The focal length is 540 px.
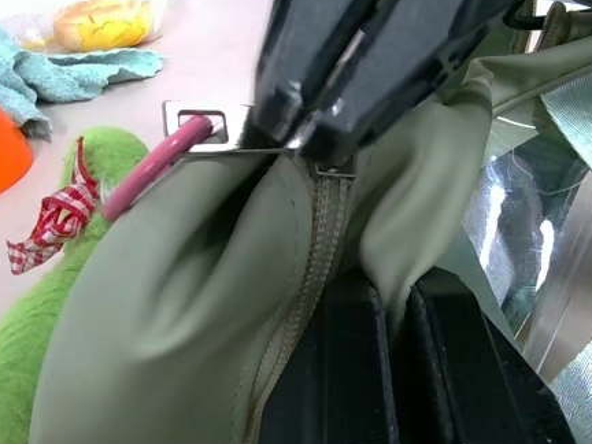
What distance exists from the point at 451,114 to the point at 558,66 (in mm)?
50

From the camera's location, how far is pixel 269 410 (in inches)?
2.51

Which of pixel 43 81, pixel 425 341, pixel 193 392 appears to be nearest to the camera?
pixel 425 341

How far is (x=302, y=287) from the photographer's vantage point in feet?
0.295

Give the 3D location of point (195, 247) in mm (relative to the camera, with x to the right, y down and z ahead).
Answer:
(-16, 4, 91)

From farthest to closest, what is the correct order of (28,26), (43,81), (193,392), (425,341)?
(28,26) > (43,81) > (193,392) > (425,341)

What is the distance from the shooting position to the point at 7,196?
0.365 metres

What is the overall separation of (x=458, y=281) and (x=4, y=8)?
2.392 feet

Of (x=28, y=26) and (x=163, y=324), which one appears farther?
(x=28, y=26)

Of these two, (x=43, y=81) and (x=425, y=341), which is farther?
(x=43, y=81)

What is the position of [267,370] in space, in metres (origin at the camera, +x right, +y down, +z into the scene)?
(-0.005, 0.026, 0.093)

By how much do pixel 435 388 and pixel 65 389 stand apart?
5.8 centimetres

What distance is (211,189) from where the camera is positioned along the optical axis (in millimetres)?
89

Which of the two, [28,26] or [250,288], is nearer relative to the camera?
[250,288]

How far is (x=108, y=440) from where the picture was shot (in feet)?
0.291

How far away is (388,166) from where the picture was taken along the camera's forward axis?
0.289 ft

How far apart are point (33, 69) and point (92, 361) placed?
1.407ft

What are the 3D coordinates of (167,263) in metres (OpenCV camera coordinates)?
(-0.020, 0.007, 0.088)

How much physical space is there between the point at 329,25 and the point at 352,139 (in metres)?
0.016

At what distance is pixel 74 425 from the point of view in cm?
8.7

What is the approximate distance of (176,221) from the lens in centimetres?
8.8

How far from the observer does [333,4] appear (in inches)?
2.80

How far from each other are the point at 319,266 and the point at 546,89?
3.04 inches
